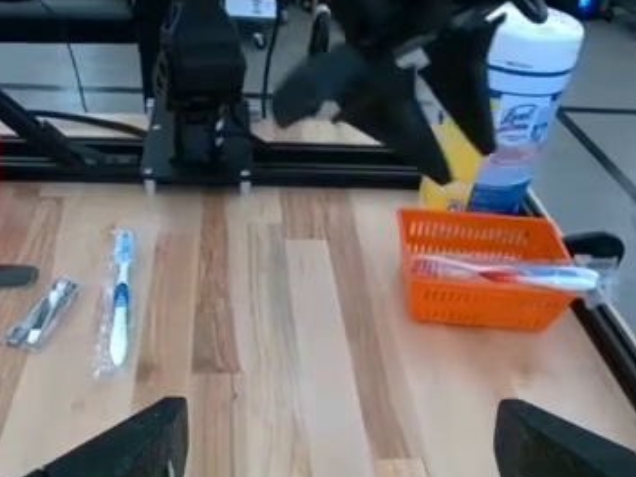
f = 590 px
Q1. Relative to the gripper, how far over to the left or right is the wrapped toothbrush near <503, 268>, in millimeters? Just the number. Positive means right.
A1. +178

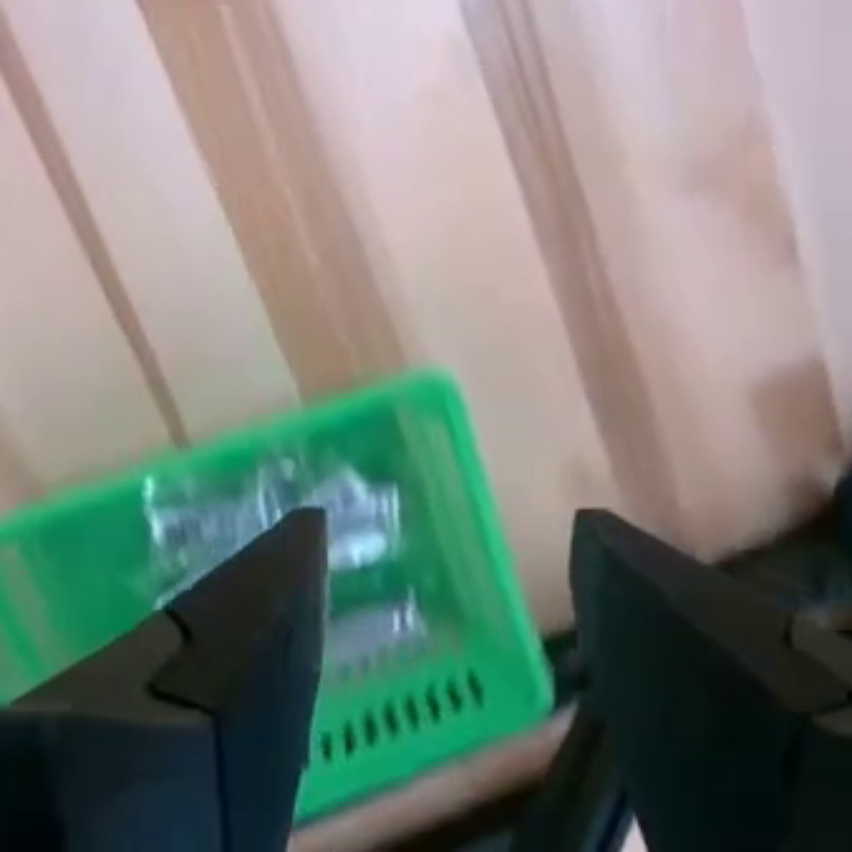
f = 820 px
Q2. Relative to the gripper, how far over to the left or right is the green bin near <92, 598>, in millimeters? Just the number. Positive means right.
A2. -104

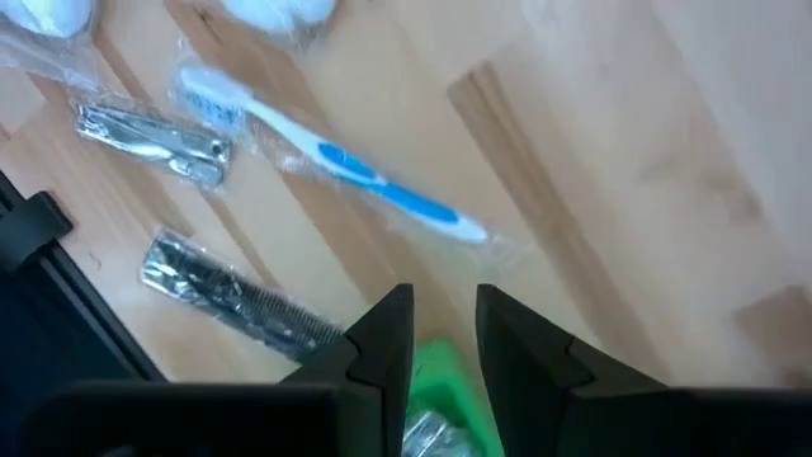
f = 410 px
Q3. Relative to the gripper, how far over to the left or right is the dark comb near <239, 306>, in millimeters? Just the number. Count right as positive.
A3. -103

